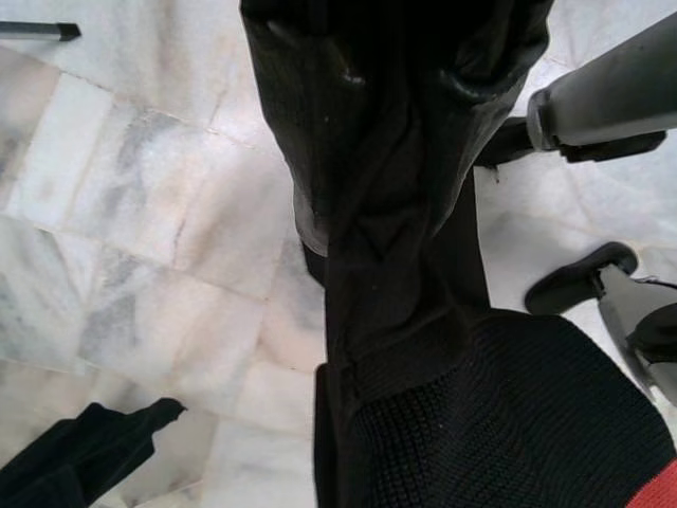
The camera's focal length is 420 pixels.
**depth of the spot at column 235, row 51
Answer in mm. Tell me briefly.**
Roughly 726 mm from the viewpoint.

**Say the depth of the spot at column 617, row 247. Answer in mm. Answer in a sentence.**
That's 653 mm.

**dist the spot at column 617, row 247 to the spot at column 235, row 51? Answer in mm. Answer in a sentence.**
They're about 704 mm apart.

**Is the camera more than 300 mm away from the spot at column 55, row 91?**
yes

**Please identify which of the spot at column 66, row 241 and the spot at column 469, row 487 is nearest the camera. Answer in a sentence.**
The spot at column 469, row 487 is closest.

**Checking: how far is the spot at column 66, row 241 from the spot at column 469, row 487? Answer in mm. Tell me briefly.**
Estimated: 937 mm.

